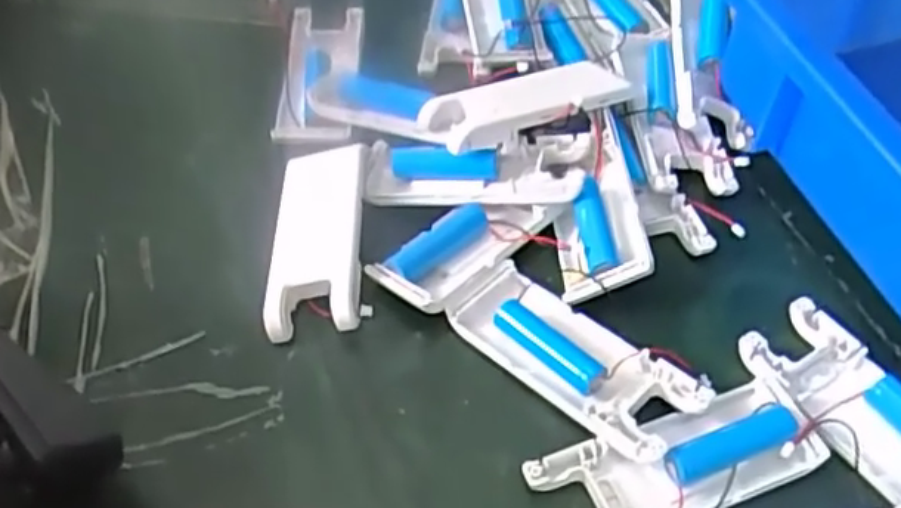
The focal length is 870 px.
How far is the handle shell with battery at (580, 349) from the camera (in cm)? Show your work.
Edge pixels: (452, 303), (668, 446)
Real size ≈ 10.2 cm
Size in the image = sqrt((668 - 452)^2 + (446 - 303)^2) = 259 px
Distance = focal length * real size / size in the image = 870 * 10.2 / 259 = 34.3 cm
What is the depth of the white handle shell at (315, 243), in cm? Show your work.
Edge pixels: (297, 157), (290, 341)
Real size ≈ 8.1 cm
Size in the image = sqrt((297 - 290)^2 + (341 - 157)^2) = 184 px
Distance = focal length * real size / size in the image = 870 * 8.1 / 184 = 38.3 cm
